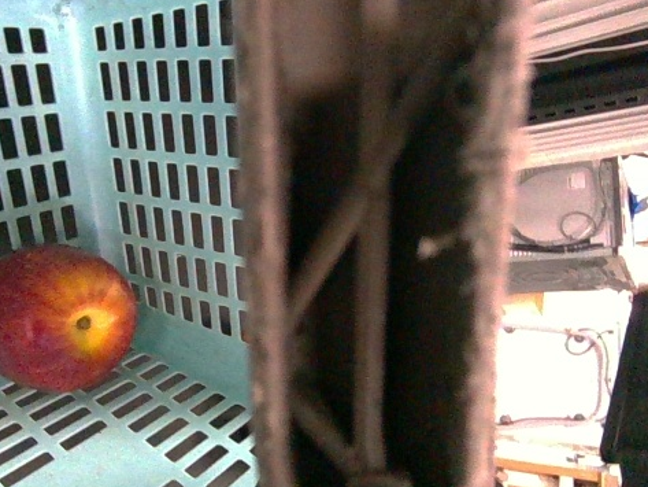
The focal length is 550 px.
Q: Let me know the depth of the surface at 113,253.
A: It's 0.328 metres away.
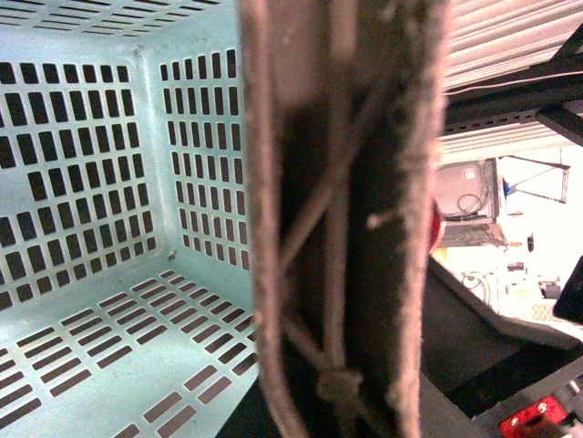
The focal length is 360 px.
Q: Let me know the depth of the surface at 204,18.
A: It's 0.255 metres away.
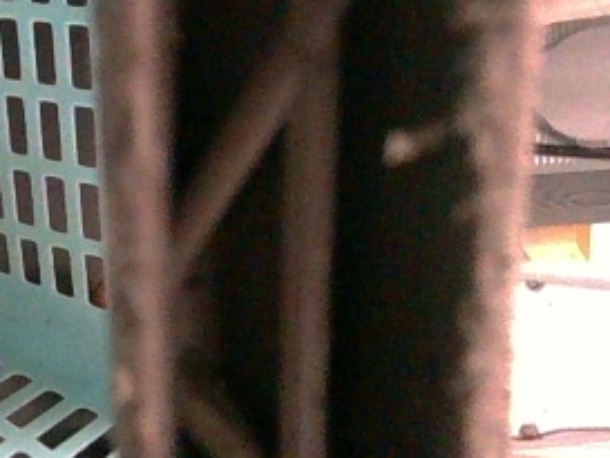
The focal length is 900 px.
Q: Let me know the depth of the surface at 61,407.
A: It's 0.299 metres away.
